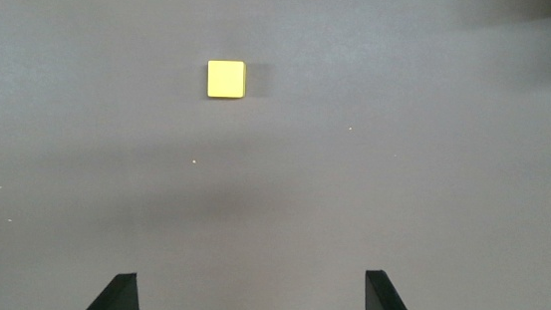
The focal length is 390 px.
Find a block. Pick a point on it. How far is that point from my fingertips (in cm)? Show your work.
Where the fingertips would meet: at (252, 278), depth ≈ 16.4 cm
Block: at (226, 79), depth ≈ 54.5 cm
Forward = object depth − fingertip depth = 54.5 − 16.4 = 38.1 cm
Right of the fingertips ≈ -6.1 cm
Down from the fingertips ≈ -14.3 cm
Straight-line distance = √(forward² + right² + down²) = √(38.1² + (-6.1)² + (-14.3)²) = 41.1 cm
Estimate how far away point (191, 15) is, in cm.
57.0
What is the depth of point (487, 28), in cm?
57.0
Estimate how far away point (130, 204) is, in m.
0.608
